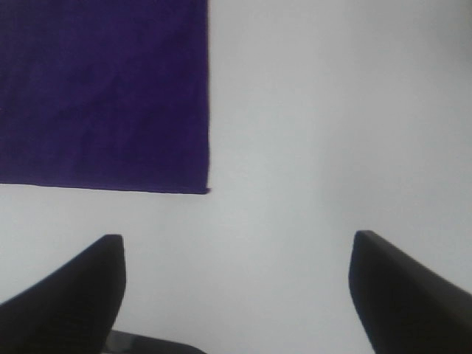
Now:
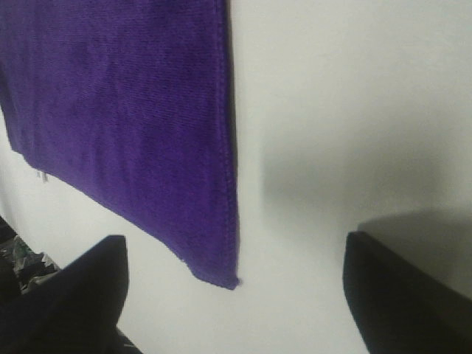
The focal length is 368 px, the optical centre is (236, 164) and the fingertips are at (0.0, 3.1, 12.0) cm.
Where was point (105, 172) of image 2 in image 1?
[88, 157]
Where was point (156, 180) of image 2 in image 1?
[146, 145]
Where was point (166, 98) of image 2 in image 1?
[163, 91]
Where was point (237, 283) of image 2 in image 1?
[207, 191]
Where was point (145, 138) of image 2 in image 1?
[140, 118]
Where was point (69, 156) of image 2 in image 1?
[39, 157]
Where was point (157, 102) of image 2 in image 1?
[155, 94]
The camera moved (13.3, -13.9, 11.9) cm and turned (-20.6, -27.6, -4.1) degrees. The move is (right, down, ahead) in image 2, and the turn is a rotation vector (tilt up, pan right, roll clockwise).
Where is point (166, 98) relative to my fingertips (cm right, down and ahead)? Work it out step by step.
In image 1: (163, 91)
Lens distortion: small
With the camera's turn undone = (163, 91) rotated by (20.6, 27.6, 4.1) degrees = (361, -71)
Disparity in x = 361 − 166 = 195 px
Pixels from centre = 361 − 236 = 125 px
Depth = (focal length × move right − pixels from centre × move ahead) ÷ disparity = (368 × 13.3 − 125 × 11.9) ÷ 195 = (4894.4 − 1487.5) ÷ 195 = 3406.9 ÷ 195 = 17.5 cm
Right of the camera = (x − centre x) × depth ÷ focal length = (166 − 236) × 17.5 ÷ 368 = -3.3 cm
Down from the camera = (y − centre y) × depth ÷ focal length = (98 − 164) × 17.5 ÷ 368 = -3.1 cm
From the fingertips = (right, down, depth) − fingertips = (-3.3, -3.1, 17.5) − (0.0, 3.1, 12.0) = (-3.3, -6.2, 5.5) cm
If I closed now, would that point be between the fingertips? no
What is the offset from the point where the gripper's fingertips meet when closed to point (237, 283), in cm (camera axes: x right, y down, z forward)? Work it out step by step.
In image 1: (207, 191)
Lens distortion: small
With the camera's turn undone = (207, 191) rotated by (20.6, 27.6, 4.1) degrees = (401, 54)
Disparity in y = 54 − 283 = -229 px
Pixels from centre = 54 − 164 = -110 px
Depth = (focal length × move down − pixels from centre × move ahead) ÷ disparity = (368 × (-13.9) − (-110) × 11.9) ÷ (-229) = (-5115.2 − (-1309)) ÷ (-229) = -3806.2 ÷ (-229) = 16.6 cm
Right of the camera = (x − centre x) × depth ÷ focal length = (237 − 236) × 16.6 ÷ 368 = 0.0 cm
Down from the camera = (y − centre y) × depth ÷ focal length = (283 − 164) × 16.6 ÷ 368 = 5.4 cm
From the fingertips = (right, down, depth) − fingertips = (0.0, 5.4, 16.6) − (0.0, 3.1, 12.0) = (0.0, 2.3, 4.6) cm
If I closed now, would that point be between the fingertips? no
